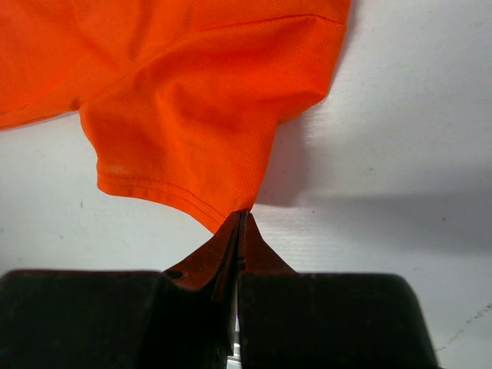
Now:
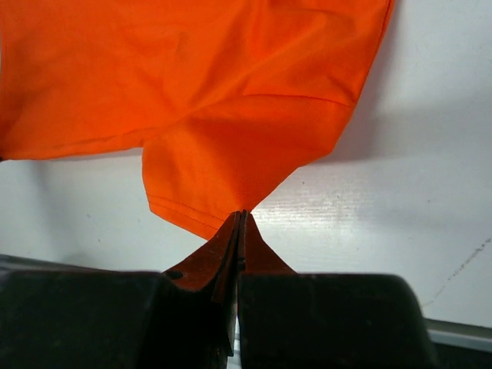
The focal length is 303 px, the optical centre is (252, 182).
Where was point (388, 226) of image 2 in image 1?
[385, 252]
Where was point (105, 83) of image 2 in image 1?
out of view
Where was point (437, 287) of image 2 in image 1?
[453, 330]
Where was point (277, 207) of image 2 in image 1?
hidden
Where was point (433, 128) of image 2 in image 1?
[455, 114]
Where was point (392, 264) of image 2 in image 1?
hidden
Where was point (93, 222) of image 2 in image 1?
[12, 237]
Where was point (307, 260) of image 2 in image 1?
hidden
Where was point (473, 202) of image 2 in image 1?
out of view
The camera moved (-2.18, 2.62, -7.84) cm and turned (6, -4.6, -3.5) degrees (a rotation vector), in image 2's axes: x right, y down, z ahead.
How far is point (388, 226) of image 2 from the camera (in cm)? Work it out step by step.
In image 1: (385, 252)
Lens distortion: small
Without the rotation = (385, 252) rotated by (-6, 4.6, 3.5) degrees = (414, 299)
Disparity in y = 299 - 226 = 73 px
Pixels from centre = 299 - 182 = 117 px
Depth = (focal length × move down - pixels from centre × move ahead) / disparity = (303 × 2.62 - 117 × (-7.84)) / 73 = (793.86 - (-917.28)) / 73 = 1711.14 / 73 = 23.4 cm
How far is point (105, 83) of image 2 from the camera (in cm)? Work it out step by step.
In image 1: out of view, so can't triangulate
Depth ≈ 35.2 cm
